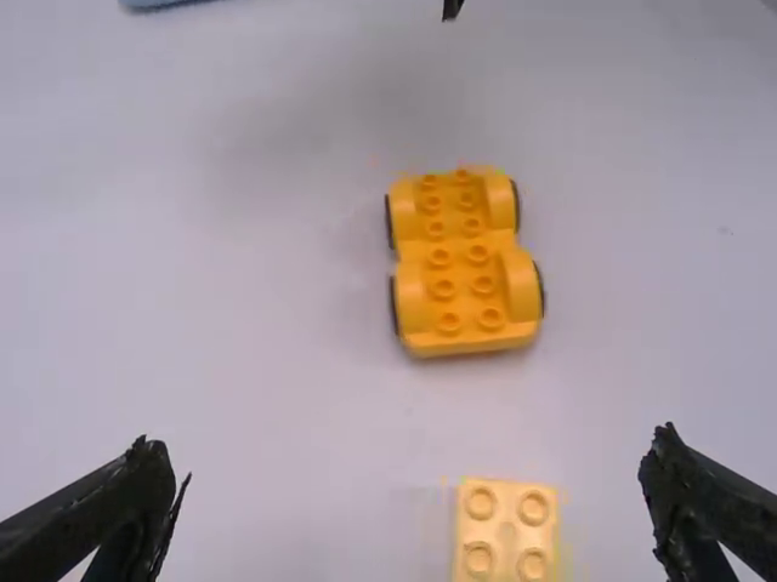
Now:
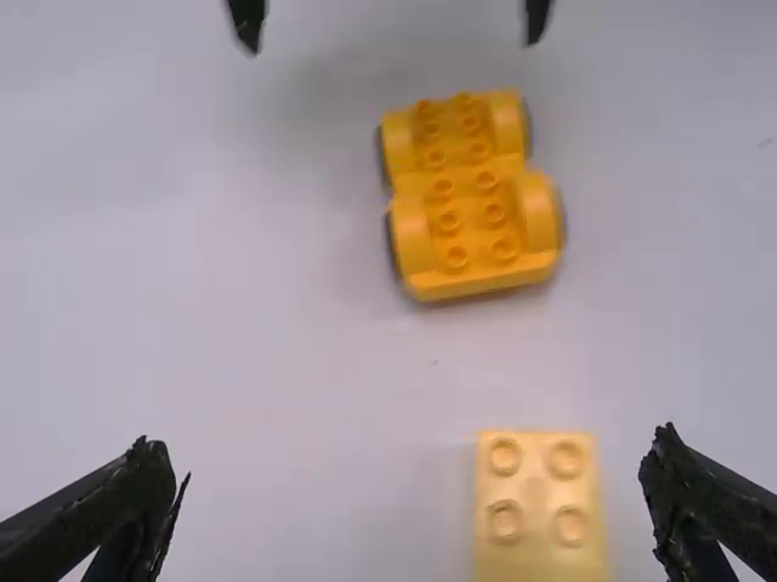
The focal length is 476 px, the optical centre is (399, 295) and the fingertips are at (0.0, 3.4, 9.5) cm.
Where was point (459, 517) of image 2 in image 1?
[436, 553]
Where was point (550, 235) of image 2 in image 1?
[534, 308]
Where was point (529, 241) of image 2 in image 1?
[514, 312]
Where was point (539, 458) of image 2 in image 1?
[511, 506]
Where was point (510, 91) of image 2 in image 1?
[502, 172]
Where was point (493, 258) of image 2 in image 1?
[482, 325]
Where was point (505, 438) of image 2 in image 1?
[483, 486]
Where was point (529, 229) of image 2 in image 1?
[515, 301]
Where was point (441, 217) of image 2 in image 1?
[437, 284]
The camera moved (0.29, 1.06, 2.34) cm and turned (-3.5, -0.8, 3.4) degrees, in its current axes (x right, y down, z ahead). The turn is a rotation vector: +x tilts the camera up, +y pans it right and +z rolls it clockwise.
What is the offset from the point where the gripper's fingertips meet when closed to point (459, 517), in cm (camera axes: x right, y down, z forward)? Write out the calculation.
Same point in image 1: (436, 553)
Lens distortion: small
Without the rotation = (436, 553) rotated by (3.5, 0.8, -3.4) degrees = (455, 514)
Disparity in x = 455 − 459 = -4 px, too small to triangulate
Depth by eye ≈ 14.1 cm
Right of the camera = (x − centre x) × depth / focal length = (459 − 399) × 14.1 / 476 = 1.8 cm
Down from the camera = (y − centre y) × depth / focal length = (517 − 295) × 14.1 / 476 = 6.6 cm
From the fingertips = (right, down, depth) − fingertips = (1.8, 6.6, 14.1) − (0.0, 3.4, 9.5) = (1.8, 3.2, 4.6) cm
Is that point where the fingertips would close? no
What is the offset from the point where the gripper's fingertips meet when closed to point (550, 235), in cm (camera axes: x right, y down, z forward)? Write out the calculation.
Same point in image 1: (534, 308)
Lens distortion: small
Without the rotation = (534, 308) rotated by (3.5, 0.8, -3.4) degrees = (541, 271)
Disparity in y = 271 − 235 = 36 px
Pixels from centre = 271 − 295 = -24 px
Depth = (focal length × move down − pixels from centre × move ahead) / disparity = (476 × 1.06 − (-24) × 2.34) / 36 = (504.56 − (-56.16)) / 36 = 560.72 / 36 = 15.6 cm
Right of the camera = (x − centre x) × depth / focal length = (550 − 399) × 15.6 / 476 = 4.9 cm
Down from the camera = (y − centre y) × depth / focal length = (235 − 295) × 15.6 / 476 = -2.0 cm
From the fingertips = (right, down, depth) − fingertips = (4.9, -2.0, 15.6) − (0.0, 3.4, 9.5) = (4.9, -5.4, 6.1) cm
Is that point where the fingertips would close? no
